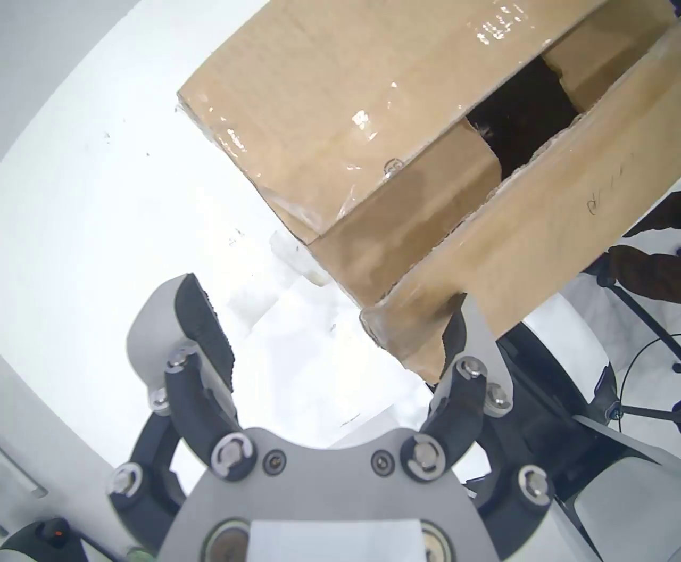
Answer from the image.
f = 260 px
If you stretched a string from pixel [66, 200] straight to pixel [225, 215], how long would it be? (Unit: inches)
Answer: 8.2 inches
Work out how far pixel [152, 308] is from the camera's viewpoint. (Unit: inches)
Answer: 3.5 inches
Please report the distance between the lens and pixel [66, 200]. (Unit: inches)
Answer: 11.7 inches
Find the distance between pixel [194, 92] and the camera. (Unit: inches)
Answer: 5.4 inches
Where along the depth axis is pixel [104, 432], counting from the camera? (Unit: inches)
Answer: 14.4 inches
how far away is pixel [174, 183] from pixel [147, 213]
(Unit: inches)
Answer: 2.0 inches
